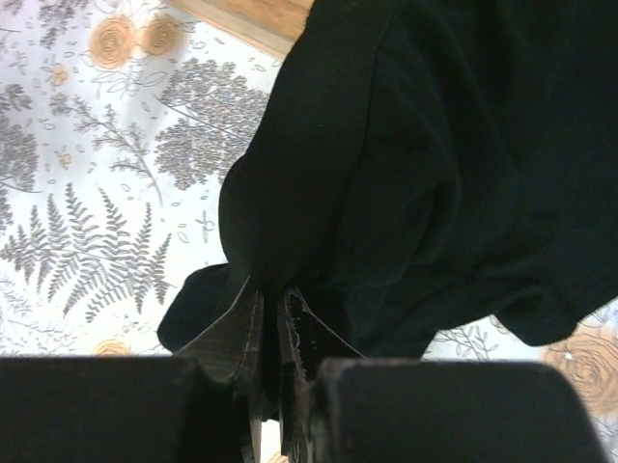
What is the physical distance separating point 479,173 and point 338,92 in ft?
0.302

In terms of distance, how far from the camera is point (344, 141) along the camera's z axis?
16.1cm

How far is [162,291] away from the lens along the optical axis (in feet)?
0.915

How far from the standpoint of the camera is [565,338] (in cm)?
22.4

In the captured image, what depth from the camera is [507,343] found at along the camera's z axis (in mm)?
233

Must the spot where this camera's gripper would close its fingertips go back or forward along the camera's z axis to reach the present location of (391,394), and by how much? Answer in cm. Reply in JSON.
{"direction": "back", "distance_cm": 11.6}

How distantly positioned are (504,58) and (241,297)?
0.587 feet

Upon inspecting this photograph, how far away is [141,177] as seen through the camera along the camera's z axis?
287 mm

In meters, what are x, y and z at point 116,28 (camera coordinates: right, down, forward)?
(-0.142, -0.150, 0.297)

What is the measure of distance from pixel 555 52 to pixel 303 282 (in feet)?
0.563

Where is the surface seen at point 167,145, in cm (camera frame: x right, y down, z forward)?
(-9.8, -6.0, 28.3)

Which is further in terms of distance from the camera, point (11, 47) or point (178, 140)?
point (11, 47)

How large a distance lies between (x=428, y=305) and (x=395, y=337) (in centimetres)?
2.5

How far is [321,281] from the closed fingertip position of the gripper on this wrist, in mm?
19

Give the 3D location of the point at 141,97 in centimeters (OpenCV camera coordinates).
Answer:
(-12.0, -9.5, 29.0)

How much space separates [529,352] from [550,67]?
14.5 cm

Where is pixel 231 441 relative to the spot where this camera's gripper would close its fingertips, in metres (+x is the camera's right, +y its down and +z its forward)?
(0.003, 0.009, -0.093)

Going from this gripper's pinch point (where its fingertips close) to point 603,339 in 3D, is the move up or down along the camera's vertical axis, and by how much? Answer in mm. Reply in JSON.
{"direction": "down", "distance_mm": 36}

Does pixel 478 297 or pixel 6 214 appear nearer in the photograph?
pixel 478 297

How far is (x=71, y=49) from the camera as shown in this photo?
12.04 inches

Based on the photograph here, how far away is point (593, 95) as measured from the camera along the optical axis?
0.215 m

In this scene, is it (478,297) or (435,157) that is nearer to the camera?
(435,157)

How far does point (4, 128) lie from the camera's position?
0.317 m

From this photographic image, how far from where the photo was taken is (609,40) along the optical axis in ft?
0.694

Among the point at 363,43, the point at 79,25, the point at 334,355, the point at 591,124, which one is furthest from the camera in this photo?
the point at 79,25

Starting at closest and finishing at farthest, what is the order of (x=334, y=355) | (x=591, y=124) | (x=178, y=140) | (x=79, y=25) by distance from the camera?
(x=334, y=355)
(x=591, y=124)
(x=178, y=140)
(x=79, y=25)

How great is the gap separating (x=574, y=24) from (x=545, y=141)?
55mm
